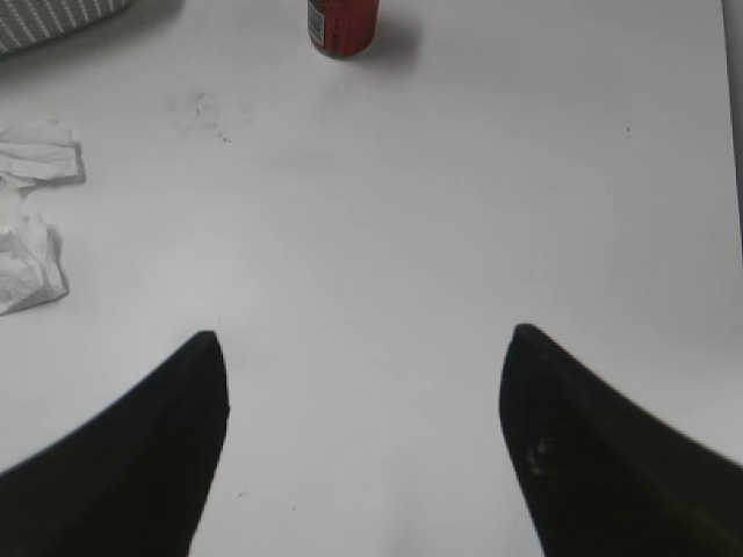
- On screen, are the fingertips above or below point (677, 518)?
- Above
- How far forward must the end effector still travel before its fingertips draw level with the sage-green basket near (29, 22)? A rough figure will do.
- Approximately 0.35 m
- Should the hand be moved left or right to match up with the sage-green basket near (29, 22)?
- Left
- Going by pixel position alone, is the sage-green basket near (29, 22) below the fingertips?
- No
